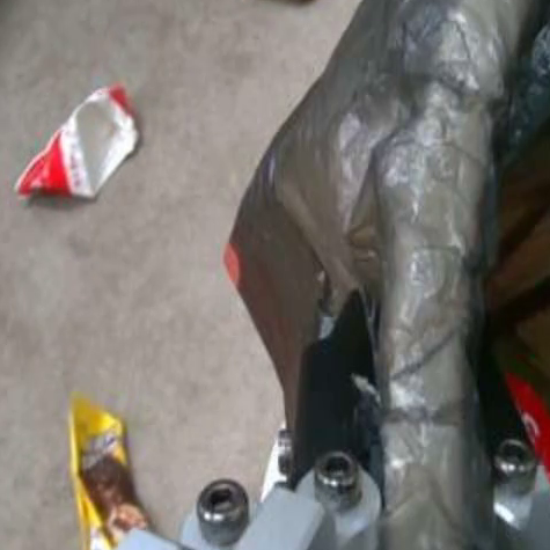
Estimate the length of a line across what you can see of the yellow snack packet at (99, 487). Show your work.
Real size ~ 4.9 cm
Edge pixels: (74, 490), (132, 484)
Apparent size = sqrt((132 - 74)**2 + (490 - 484)**2) = 58 px
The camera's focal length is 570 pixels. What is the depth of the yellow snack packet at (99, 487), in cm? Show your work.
Distance from the camera = focal length * real size / apparent size = 570 * 4.9 / 58 = 48.2 cm
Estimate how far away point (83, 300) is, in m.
0.633
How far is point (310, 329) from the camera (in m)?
0.164
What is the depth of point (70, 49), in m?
0.849
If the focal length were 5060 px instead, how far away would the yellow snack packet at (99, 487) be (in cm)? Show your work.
Distance from the camera = focal length * real size / apparent size = 5060 * 4.9 / 58 = 427.5 cm
